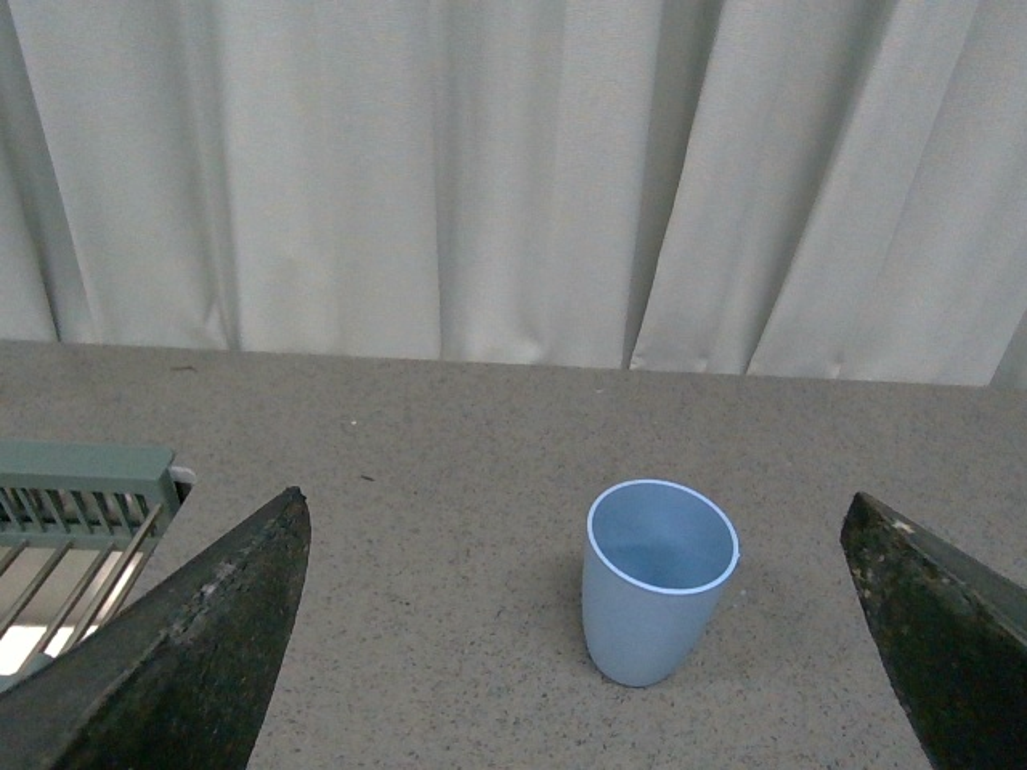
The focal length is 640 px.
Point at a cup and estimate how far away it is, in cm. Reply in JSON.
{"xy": [661, 552], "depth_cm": 38.3}
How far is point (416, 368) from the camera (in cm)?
64.7
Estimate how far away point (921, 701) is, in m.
0.082
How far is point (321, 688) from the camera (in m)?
0.360
